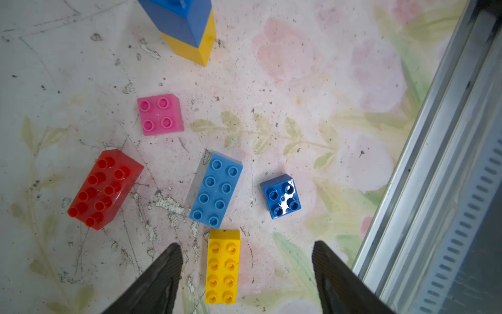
Determine where the dark blue square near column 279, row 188 lies with respect to the gripper's fingertips, reporting x, y, z in cm with camera axes x right, y down, z forward.

(3.2, -1.8, 7.8)

